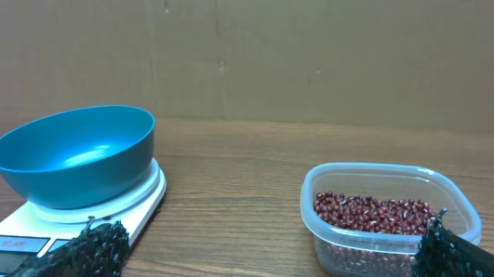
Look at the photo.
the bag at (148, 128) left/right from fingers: no bag in this image
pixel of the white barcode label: no white barcode label in view
